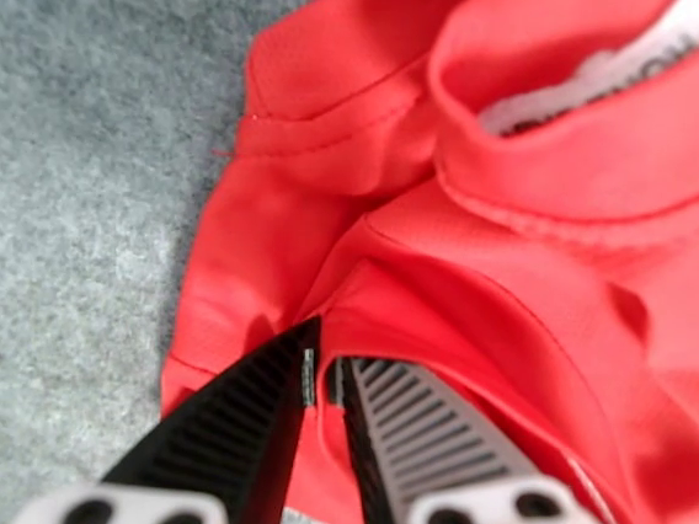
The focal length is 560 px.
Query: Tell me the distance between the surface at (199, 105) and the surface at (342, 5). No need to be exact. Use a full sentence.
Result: Between the surface at (199, 105) and the surface at (342, 5), the distance is 3 centimetres.
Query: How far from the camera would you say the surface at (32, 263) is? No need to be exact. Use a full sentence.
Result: The distance from the camera to the surface at (32, 263) is 13 centimetres.
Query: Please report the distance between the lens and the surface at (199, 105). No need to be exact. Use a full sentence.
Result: The surface at (199, 105) has a depth from the camera of 11 centimetres.
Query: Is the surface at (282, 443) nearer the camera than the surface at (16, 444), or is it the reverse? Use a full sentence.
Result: Between the surface at (282, 443) and the surface at (16, 444), the one closer to the camera is the surface at (282, 443).
